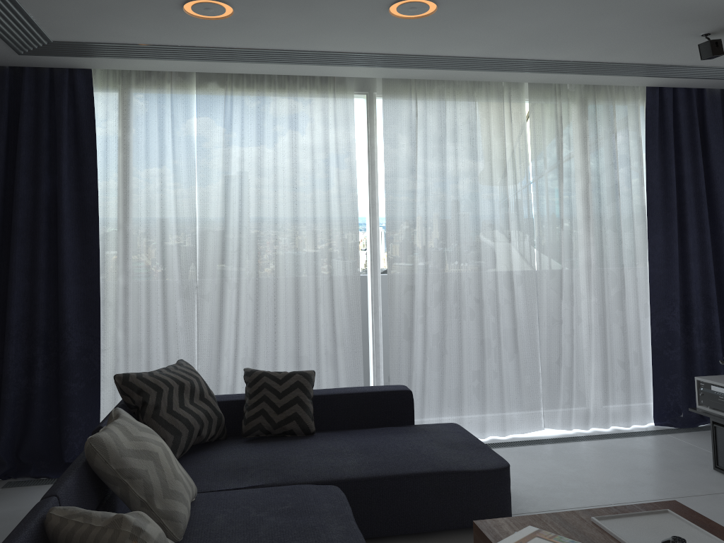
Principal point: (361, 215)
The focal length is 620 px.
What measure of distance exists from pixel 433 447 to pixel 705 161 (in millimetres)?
3311

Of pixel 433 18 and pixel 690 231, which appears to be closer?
pixel 433 18

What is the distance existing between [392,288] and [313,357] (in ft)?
2.37

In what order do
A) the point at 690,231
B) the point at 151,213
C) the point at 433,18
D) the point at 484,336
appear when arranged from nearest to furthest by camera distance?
1. the point at 433,18
2. the point at 151,213
3. the point at 484,336
4. the point at 690,231

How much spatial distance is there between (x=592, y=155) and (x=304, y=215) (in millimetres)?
2221

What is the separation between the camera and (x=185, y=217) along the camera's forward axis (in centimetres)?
420

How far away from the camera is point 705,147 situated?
490cm

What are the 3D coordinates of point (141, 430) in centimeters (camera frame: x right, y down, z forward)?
(-83, 80, 233)

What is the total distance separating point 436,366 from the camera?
437 centimetres

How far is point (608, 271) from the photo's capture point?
470 centimetres

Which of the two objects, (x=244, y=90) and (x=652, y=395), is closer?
(x=244, y=90)

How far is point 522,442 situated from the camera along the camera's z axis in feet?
14.1

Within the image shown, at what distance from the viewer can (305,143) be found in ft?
14.5

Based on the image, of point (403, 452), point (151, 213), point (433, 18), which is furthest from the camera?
point (151, 213)

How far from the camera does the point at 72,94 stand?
409 centimetres

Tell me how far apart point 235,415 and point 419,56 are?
2.42m

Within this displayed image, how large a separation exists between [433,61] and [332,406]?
224 cm

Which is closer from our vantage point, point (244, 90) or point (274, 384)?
point (274, 384)

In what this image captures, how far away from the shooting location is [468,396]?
174 inches

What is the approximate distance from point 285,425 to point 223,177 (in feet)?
5.58

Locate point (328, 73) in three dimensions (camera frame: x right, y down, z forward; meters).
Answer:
(-0.23, -0.97, 4.26)

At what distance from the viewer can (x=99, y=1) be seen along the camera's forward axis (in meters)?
3.03

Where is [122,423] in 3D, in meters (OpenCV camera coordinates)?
(-0.89, 0.77, 2.32)
